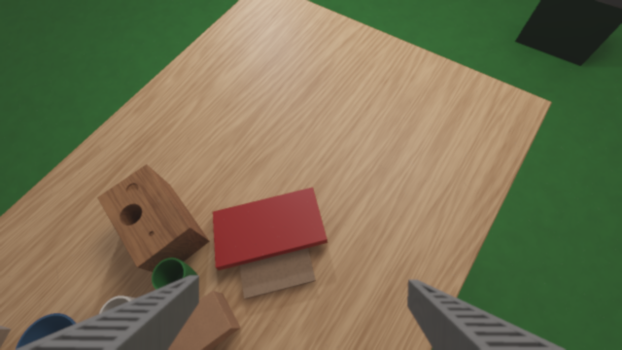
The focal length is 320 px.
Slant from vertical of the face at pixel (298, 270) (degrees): 90°
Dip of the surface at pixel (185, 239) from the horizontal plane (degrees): 90°
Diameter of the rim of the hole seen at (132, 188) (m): 0.018 m
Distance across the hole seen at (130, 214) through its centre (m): 0.032 m
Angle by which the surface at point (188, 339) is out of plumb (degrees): 90°
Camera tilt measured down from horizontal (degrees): 64°
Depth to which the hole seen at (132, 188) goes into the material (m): 0.004 m
